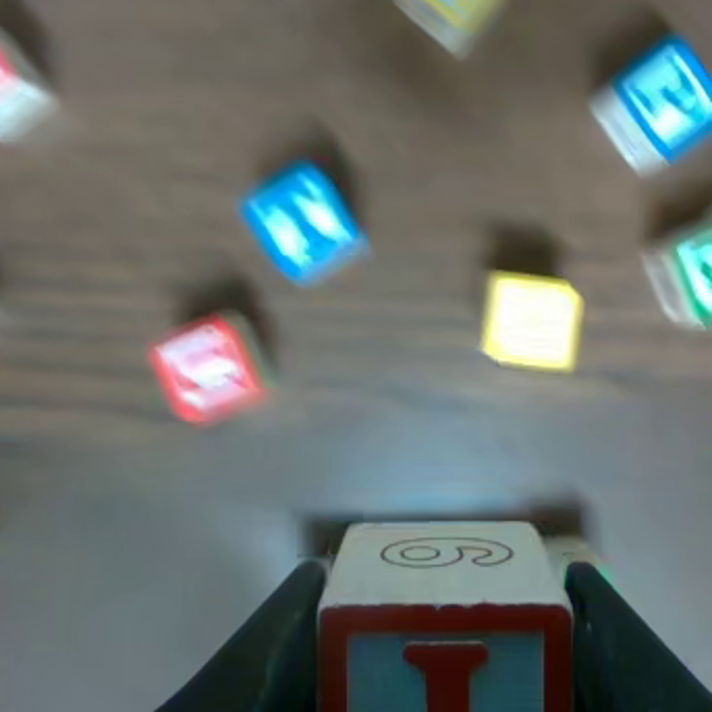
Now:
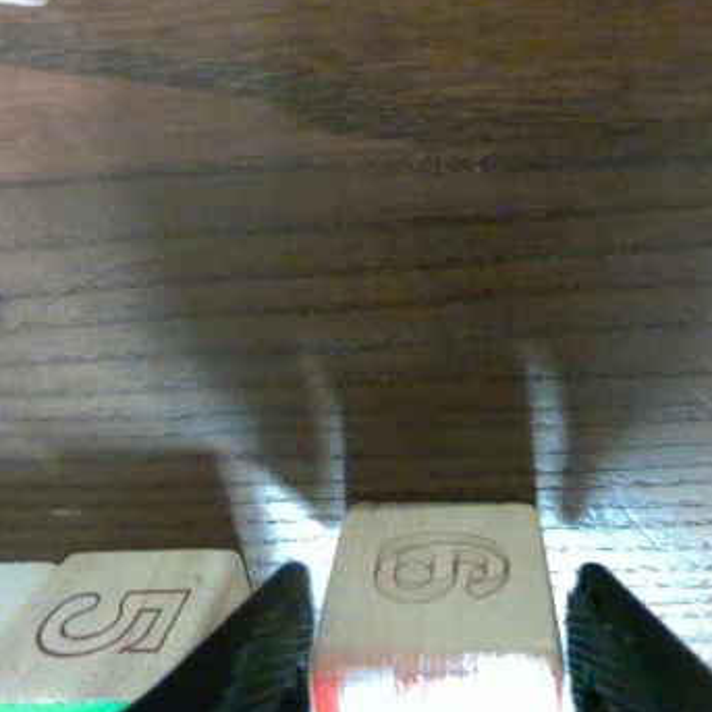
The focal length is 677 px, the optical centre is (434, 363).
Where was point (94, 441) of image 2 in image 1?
[534, 496]
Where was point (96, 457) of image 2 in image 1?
[533, 502]
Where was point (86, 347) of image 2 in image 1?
[537, 460]
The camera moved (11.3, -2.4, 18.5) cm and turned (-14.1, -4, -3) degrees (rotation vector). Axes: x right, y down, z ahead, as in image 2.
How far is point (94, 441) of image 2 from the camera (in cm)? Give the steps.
Match in image 1: (534, 496)
Lens distortion: small
Corrected for the turn = (534, 496) rotated by (14.1, 4, 3) degrees = (578, 335)
Parallax in x = 578 - 94 = 484 px
Pixels from centre = 578 - 434 = 144 px
Depth = (focal length × move right - pixels from centre × move ahead) / parallax = (677 × 11.3 - 144 × 18.5) / 484 = (7650.1 - 2664) / 484 = 4986.1 / 484 = 10.3 cm
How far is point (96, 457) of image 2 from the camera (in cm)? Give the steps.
Match in image 1: (533, 502)
Lens distortion: small
Corrected for the turn = (533, 502) rotated by (14.1, 4, 3) degrees = (576, 340)
Parallax in x = 576 - 96 = 480 px
Pixels from centre = 576 - 434 = 142 px
Depth = (focal length × move right - pixels from centre × move ahead) / parallax = (677 × 11.3 - 142 × 18.5) / 480 = (7650.1 - 2627) / 480 = 5023.1 / 480 = 10.5 cm
